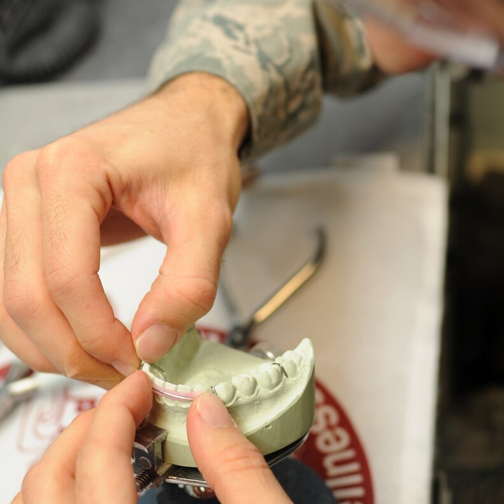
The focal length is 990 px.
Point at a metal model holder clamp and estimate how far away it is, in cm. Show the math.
Pixel: (177, 472)
Opposite edges: (131, 462), (291, 454)
Span in pixels = √((291 − 131)² + (462 − 454)²) = 160 px
Real span ≈ 6.0 cm
Depth = focal length × real span ÷ span in pixels = 990 × 6.0 ÷ 160 = 37.1 cm
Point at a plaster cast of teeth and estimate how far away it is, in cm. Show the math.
Pixel: (238, 387)
Opposite edges: (152, 387), (314, 395)
Span in pixels = √((314 − 152)² + (395 − 387)²) = 162 px
Real span ≈ 6.2 cm
Depth = focal length × real span ÷ span in pixels = 990 × 6.2 ÷ 162 = 37.9 cm
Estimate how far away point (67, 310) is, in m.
0.401
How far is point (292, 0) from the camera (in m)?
0.536
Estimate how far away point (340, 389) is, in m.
0.474
